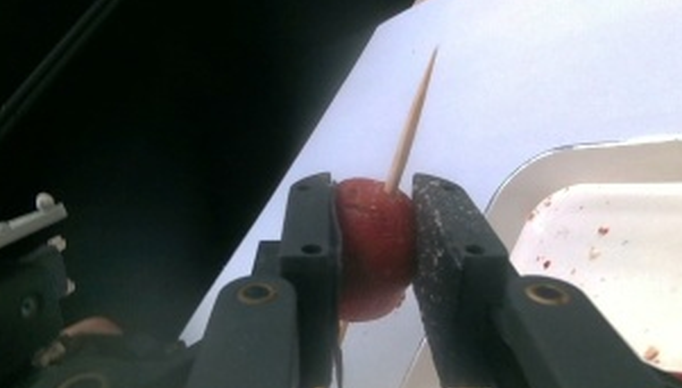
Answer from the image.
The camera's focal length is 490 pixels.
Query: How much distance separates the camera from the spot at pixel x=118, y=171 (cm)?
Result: I'd estimate 105.0 cm.
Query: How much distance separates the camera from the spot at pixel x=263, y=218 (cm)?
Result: That's 49.3 cm.
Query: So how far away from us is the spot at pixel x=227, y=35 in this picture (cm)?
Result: The camera is 114.5 cm from the spot at pixel x=227, y=35.
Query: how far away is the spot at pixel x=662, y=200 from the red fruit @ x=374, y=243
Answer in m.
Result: Somewhere around 0.140 m.
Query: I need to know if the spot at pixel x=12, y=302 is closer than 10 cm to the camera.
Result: Nope
